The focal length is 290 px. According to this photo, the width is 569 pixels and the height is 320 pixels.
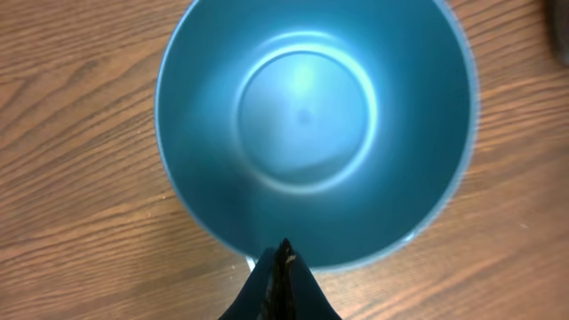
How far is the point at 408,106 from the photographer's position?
0.20m

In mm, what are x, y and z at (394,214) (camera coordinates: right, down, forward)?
(68, 34, 181)

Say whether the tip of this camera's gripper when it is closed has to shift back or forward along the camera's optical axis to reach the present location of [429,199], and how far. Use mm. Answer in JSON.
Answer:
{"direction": "forward", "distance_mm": 75}

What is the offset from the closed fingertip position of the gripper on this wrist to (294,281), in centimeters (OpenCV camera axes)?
(0.3, -0.5, -2.5)

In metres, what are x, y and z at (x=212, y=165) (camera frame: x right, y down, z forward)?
(-0.050, 0.003, 0.197)

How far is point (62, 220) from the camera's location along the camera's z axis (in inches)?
9.52

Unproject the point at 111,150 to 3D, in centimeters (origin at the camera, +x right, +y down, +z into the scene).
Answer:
(-14.4, -0.9, 23.8)

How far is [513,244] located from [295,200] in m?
0.23

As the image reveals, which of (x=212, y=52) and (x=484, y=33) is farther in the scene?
(x=484, y=33)

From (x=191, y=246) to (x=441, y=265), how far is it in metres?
0.24

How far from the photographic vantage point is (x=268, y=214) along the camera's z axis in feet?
0.69

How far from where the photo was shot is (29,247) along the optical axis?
0.795ft

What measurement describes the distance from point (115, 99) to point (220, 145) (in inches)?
4.02

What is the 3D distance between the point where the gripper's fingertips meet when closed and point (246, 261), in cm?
18.0

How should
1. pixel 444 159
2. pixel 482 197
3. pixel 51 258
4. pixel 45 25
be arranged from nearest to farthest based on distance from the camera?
pixel 444 159 → pixel 45 25 → pixel 51 258 → pixel 482 197

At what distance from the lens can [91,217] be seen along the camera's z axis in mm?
244

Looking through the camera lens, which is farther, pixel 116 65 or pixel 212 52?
pixel 116 65

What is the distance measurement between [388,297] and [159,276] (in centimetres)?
21.7

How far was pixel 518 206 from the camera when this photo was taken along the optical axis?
28.1 cm

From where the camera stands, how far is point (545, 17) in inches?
10.10

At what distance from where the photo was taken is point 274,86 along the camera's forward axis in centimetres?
22.2

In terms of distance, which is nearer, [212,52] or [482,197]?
[212,52]

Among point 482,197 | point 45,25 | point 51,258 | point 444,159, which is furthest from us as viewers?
point 482,197

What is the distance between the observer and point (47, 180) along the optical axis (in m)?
0.24

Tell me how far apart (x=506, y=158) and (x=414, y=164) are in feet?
0.49

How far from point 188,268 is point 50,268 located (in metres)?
0.12

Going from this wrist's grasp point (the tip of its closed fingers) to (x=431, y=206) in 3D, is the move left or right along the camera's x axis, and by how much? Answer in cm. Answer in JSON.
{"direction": "right", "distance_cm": 8.5}
